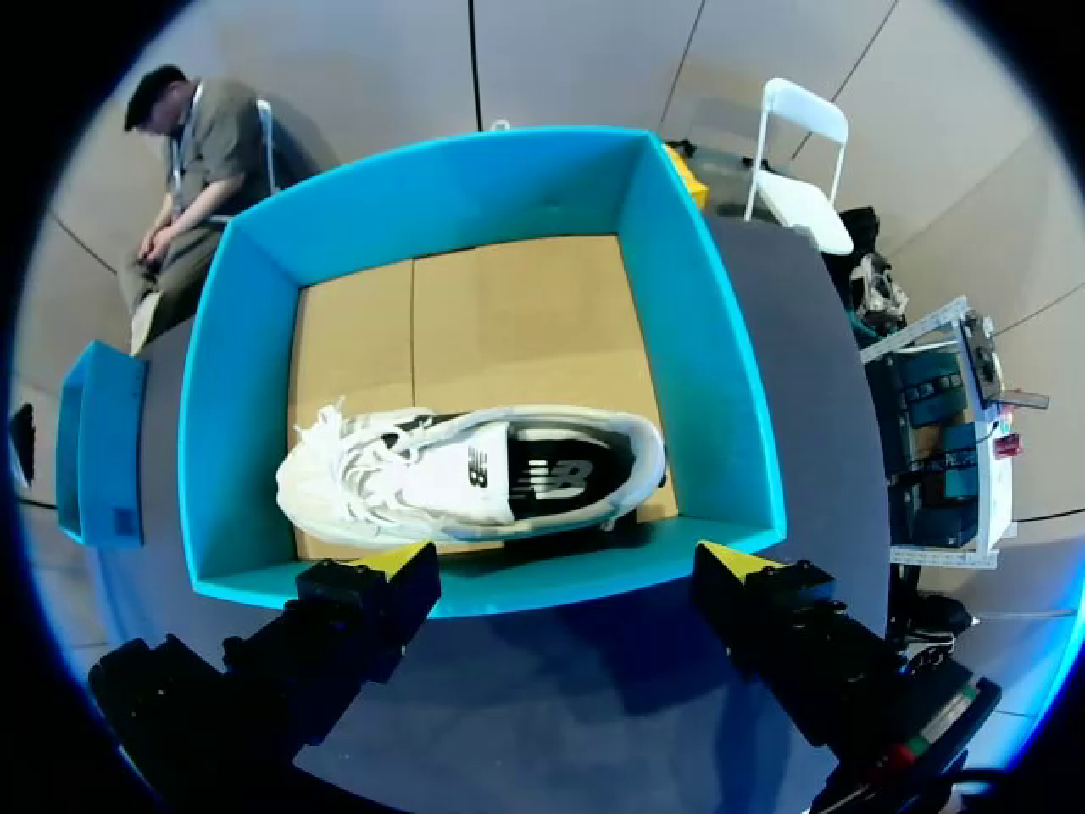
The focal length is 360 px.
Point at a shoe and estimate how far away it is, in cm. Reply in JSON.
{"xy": [502, 473], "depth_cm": 17.5}
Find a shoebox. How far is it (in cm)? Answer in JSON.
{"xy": [506, 236], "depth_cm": 31.6}
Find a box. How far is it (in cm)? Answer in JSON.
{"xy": [461, 194], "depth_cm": 24.8}
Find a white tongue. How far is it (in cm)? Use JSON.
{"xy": [458, 479], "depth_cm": 18.0}
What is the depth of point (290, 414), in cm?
27.3
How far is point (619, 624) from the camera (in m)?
0.267
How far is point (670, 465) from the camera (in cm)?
29.5
